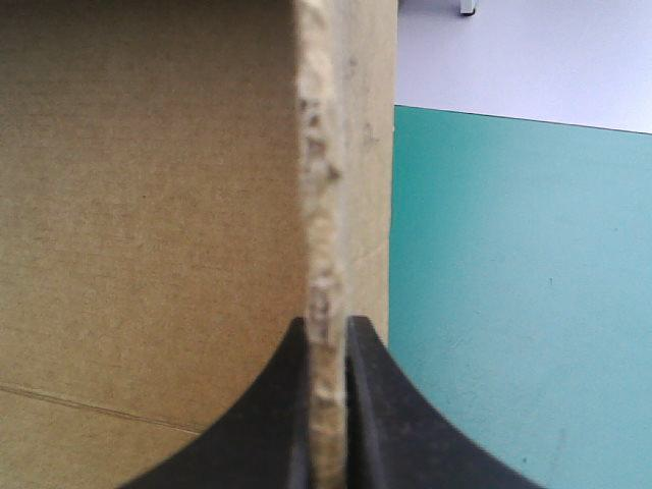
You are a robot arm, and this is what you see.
Prompt: please estimate depth for point (127, 202)
Tell me briefly.
Response: Close to 18.0 centimetres.

Prompt: how about point (420, 471), is it farther than 4 centimetres from the camera
Yes or no?
Response: yes

Prompt: What is the direct line distance between point (63, 253) and point (127, 202)? Tell me briefly.
Response: roughly 3.3 centimetres

Prompt: How far does the camera sit from point (276, 366)? Tell me briefly.
Response: Depth: 9.3 centimetres.

